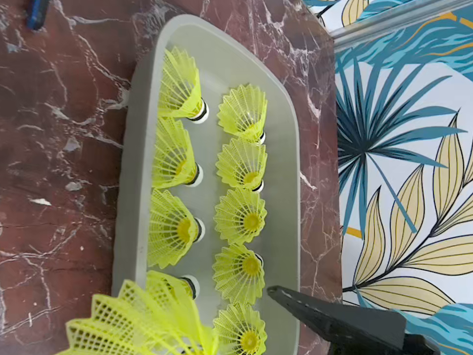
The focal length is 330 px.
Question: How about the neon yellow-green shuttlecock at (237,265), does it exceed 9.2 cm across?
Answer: Nope

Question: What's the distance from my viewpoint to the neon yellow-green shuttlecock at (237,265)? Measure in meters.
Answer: Approx. 0.390 m

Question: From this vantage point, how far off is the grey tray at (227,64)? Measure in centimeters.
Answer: Approx. 37.6 cm

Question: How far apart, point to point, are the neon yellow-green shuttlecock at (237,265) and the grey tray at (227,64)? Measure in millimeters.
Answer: Approx. 218 mm

